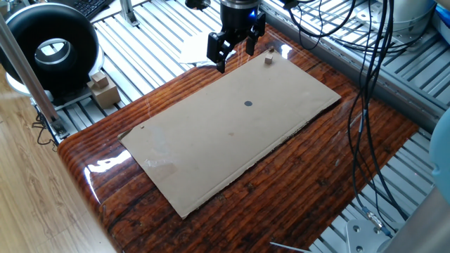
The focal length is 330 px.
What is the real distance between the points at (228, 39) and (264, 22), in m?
0.102
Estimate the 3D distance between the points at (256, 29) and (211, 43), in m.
0.135
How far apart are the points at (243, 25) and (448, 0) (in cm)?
35.2
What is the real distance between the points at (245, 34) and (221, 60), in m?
0.075
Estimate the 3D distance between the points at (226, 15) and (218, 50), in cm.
7.2
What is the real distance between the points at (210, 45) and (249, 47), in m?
0.128
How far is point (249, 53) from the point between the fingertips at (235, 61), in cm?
4.2
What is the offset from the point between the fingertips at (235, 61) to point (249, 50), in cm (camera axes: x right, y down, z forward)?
3.3, -2.8, 0.8
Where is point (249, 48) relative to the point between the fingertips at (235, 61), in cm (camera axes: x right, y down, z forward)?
3.1, -3.1, 0.7
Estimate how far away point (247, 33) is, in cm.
67.7
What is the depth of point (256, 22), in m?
0.699
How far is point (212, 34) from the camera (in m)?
0.641
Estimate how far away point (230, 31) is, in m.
0.650
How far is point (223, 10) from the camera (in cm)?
62.2
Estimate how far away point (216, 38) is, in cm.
63.6
